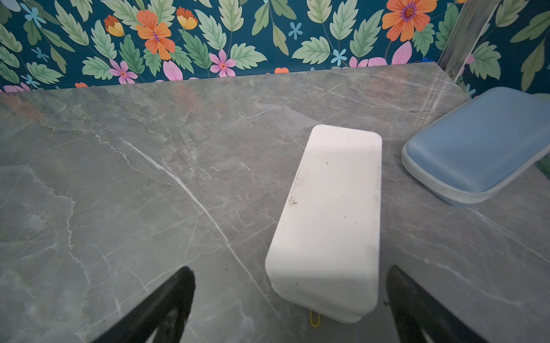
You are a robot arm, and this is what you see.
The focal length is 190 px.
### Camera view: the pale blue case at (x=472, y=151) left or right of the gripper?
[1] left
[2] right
2

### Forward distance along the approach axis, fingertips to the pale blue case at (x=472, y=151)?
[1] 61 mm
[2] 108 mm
2

